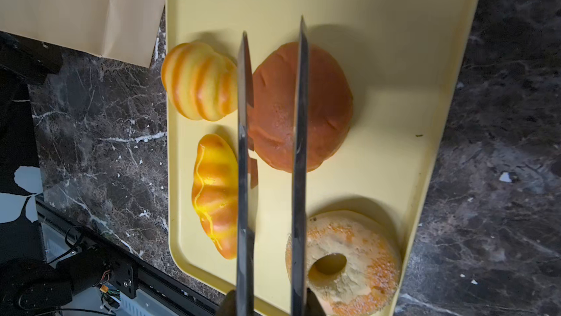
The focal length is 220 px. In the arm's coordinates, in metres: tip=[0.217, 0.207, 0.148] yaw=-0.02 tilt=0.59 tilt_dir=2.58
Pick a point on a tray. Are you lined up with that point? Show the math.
Tray: pixel (389, 19)
Spot straight below the gripper: (330, 217)
Gap right in the picture ≈ 0.031 m
Gap up in the picture ≈ 0.142 m
Picture right, in the arm's axes = (cos(yaw), sin(yaw)) = (cos(-0.02), sin(-0.02)) = (1.000, -0.020)
Picture up, in the arm's axes = (-sin(yaw), cos(yaw)) = (0.020, 1.000)
Move = gap right × picture right + gap up × picture up = 0.031 × (1.000, -0.020) + 0.142 × (0.020, 1.000) = (0.034, 0.141) m
New position = tip + move = (0.217, 0.207) + (0.034, 0.141) = (0.251, 0.348) m
Length of the move = √(0.034² + 0.141²) = 0.145 m
Lined up (within 0.02 m)? 0.145 ≥ 0.02, so no
